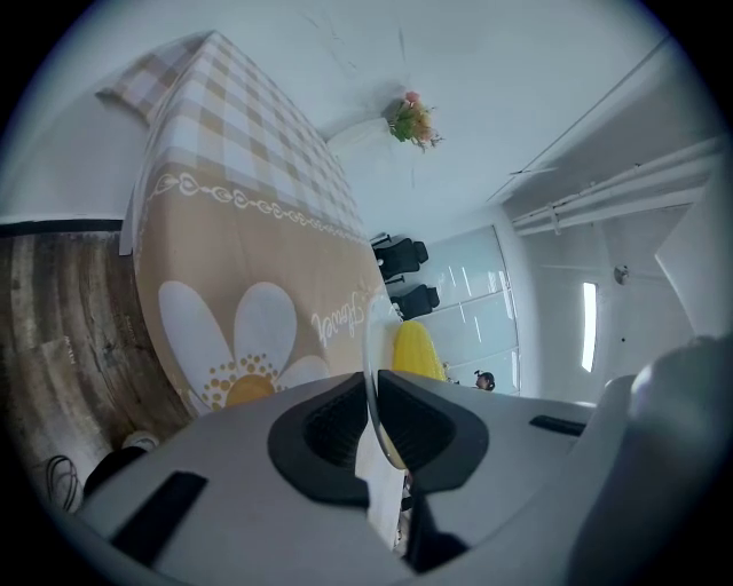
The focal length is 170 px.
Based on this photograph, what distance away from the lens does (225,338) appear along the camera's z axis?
88mm

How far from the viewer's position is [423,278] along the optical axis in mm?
2742

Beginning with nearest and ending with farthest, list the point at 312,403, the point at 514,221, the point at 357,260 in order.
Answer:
the point at 312,403, the point at 357,260, the point at 514,221

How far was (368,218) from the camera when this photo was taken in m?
1.45

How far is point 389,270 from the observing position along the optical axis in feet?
8.22

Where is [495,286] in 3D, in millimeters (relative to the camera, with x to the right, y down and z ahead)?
(2063, -60, 2504)

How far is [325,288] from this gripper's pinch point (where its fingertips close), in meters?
0.15

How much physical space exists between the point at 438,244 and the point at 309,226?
2.72m

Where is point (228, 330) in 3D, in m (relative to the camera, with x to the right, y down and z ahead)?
(-0.092, 0.026, 0.092)

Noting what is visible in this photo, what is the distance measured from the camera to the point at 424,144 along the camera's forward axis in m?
0.46

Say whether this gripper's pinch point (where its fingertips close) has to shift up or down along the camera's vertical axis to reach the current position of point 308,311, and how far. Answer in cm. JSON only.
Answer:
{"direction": "up", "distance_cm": 3.0}

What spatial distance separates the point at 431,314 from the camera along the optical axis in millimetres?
2793

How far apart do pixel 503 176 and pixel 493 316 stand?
221.1cm

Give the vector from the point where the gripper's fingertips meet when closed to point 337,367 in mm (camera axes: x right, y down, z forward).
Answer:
(-48, 41, 88)

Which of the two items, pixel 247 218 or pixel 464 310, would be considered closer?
pixel 247 218

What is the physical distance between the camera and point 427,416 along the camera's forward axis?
6.4cm

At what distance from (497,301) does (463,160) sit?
250.7 cm

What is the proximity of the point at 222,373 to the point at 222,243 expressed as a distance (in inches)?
3.57

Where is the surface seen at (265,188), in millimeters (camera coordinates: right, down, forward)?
(-118, -115, 160)

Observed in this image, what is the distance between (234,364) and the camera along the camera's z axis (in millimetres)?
88

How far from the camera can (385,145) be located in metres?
0.59

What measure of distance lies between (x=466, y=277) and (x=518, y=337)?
4.965 ft

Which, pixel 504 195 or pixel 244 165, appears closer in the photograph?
pixel 244 165

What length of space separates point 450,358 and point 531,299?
1792 mm

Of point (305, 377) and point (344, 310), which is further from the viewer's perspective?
point (344, 310)

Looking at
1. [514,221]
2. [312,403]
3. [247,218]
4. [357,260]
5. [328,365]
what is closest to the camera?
[312,403]

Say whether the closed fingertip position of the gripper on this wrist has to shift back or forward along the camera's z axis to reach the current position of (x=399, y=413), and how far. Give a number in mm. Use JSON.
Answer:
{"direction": "back", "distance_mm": 29}
